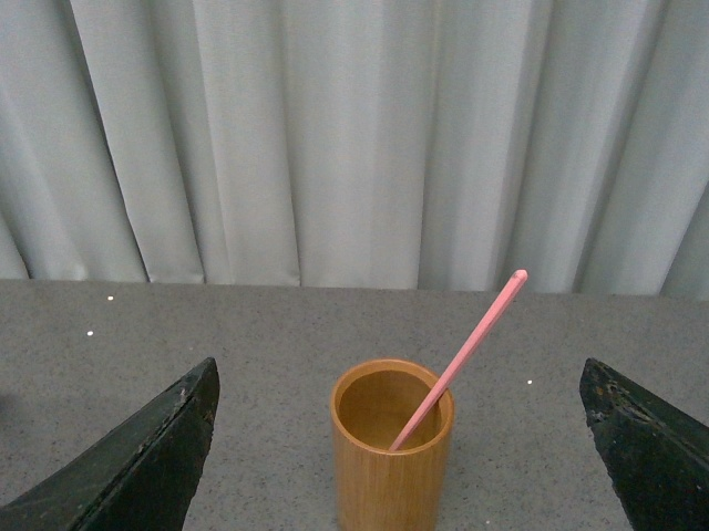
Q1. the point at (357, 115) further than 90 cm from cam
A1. no

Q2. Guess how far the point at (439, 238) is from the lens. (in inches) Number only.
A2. 25.0

